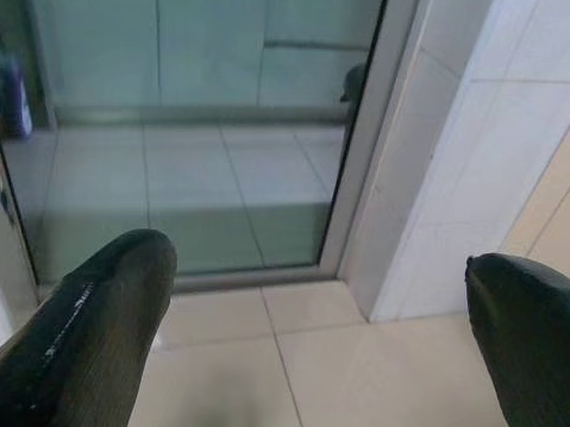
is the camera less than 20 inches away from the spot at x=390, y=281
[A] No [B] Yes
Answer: A
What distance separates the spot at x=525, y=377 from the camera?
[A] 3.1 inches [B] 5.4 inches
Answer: A
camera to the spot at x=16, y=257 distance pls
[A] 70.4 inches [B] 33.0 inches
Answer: B
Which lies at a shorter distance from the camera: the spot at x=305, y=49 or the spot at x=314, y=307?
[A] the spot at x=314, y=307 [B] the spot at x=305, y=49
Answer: B
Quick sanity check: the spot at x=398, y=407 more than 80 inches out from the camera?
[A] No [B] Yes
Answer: A
